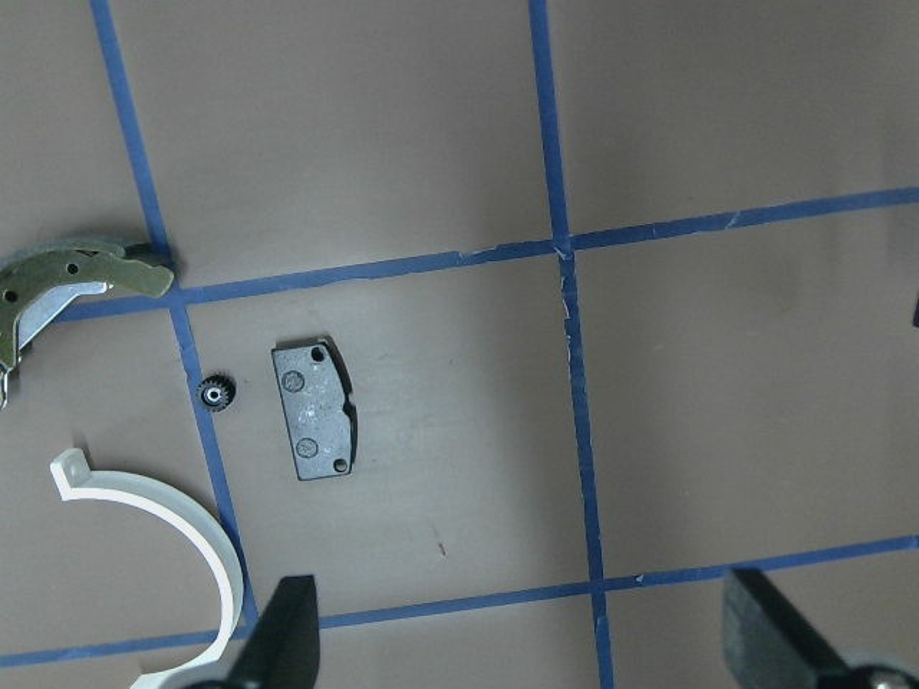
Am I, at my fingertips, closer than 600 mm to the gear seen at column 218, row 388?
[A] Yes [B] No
A
